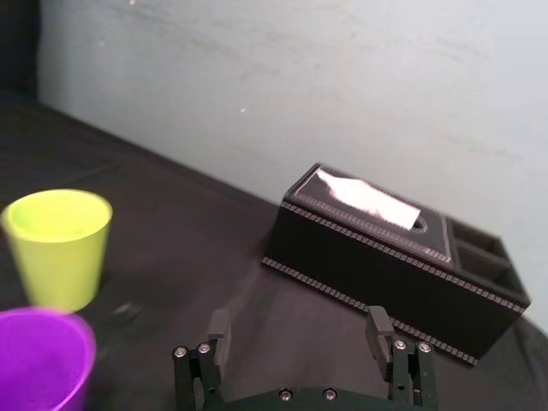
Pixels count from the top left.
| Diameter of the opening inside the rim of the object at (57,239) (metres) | 0.059 |
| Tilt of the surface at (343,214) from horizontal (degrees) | 3 |
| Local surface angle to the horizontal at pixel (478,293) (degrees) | 87 |
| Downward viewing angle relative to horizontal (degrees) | 28 |
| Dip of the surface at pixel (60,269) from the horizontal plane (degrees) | 83 |
